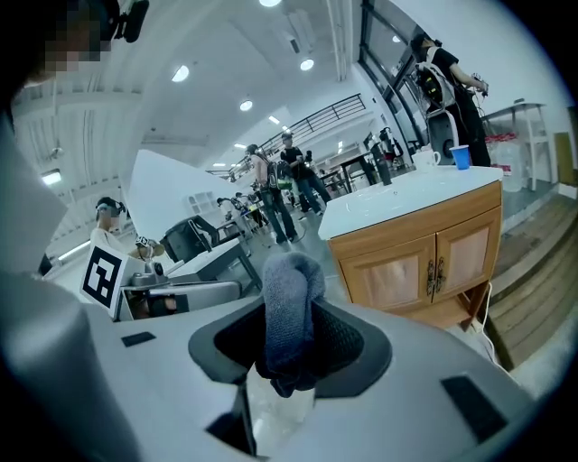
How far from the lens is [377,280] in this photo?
0.354m

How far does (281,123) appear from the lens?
15.846 ft

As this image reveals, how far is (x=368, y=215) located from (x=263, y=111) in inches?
252.88

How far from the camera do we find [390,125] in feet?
10.448

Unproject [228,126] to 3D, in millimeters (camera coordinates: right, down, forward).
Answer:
(-2445, -4173, 4432)

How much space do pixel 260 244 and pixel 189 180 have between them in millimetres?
2917

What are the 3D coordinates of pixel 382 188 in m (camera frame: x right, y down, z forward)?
(0.385, -0.177, 0.493)

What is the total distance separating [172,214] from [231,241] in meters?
2.842

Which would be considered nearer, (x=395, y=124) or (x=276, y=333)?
(x=276, y=333)

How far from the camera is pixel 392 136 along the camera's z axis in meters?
3.212

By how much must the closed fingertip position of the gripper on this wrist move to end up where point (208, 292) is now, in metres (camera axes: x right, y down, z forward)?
(-0.081, 0.014, 0.020)

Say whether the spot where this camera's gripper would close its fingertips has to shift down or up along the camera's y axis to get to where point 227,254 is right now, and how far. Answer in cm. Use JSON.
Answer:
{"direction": "down", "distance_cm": 10.5}

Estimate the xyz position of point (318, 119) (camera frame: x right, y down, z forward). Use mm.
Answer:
(1128, -4432, 4502)

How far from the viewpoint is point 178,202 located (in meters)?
2.803

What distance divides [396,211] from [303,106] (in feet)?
21.259

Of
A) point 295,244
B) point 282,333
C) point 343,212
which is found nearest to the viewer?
point 282,333

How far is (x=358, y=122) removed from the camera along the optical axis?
13.496 feet

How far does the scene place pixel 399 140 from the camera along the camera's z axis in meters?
3.127

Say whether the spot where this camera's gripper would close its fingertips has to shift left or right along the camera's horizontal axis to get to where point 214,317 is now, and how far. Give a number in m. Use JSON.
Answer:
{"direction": "left", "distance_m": 0.033}

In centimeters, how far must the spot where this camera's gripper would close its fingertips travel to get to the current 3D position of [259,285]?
103.4

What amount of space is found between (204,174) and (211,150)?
6.445 ft

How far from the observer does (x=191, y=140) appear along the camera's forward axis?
4077 mm

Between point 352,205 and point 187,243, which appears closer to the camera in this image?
point 352,205

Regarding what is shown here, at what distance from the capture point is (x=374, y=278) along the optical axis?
0.357 meters

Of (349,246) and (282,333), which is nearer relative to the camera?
(282,333)

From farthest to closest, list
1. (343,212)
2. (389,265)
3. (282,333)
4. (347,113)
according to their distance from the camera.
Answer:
1. (347,113)
2. (343,212)
3. (389,265)
4. (282,333)

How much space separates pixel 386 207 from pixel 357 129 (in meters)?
6.006
